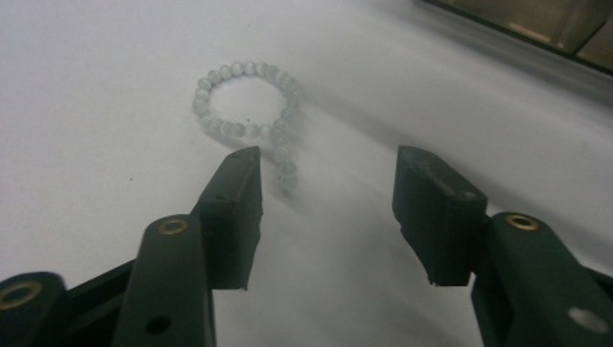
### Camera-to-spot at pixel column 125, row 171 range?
12.7 centimetres

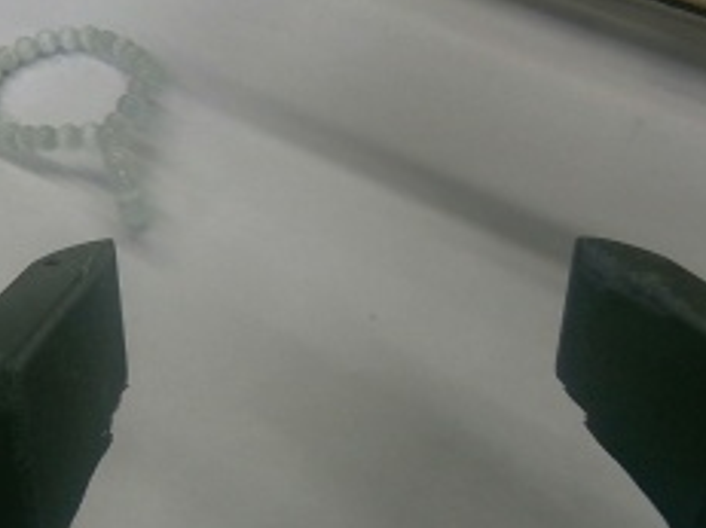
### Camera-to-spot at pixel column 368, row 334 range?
13.8 centimetres

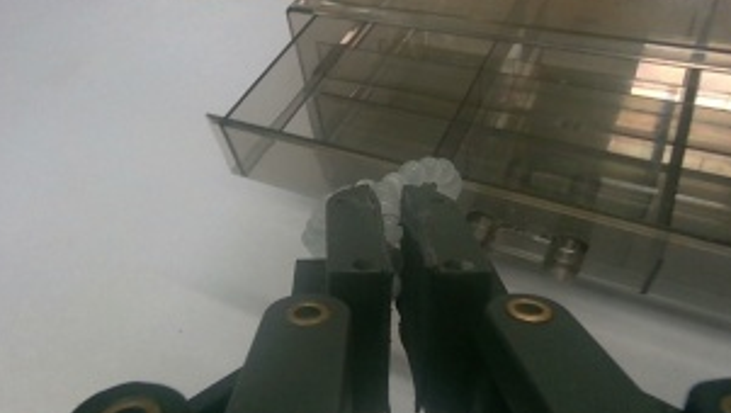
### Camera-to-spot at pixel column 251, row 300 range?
25.1 centimetres

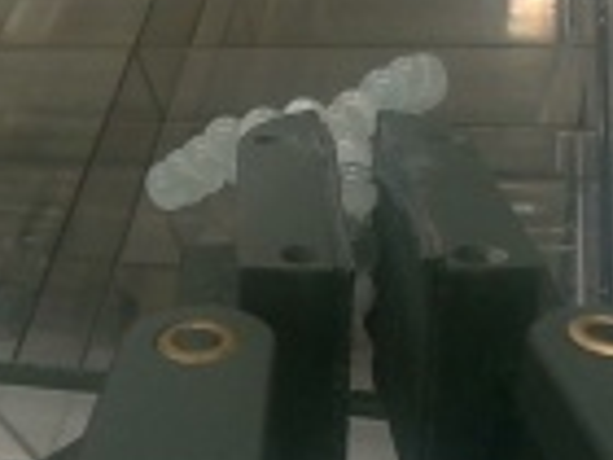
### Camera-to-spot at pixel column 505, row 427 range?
8.4 centimetres

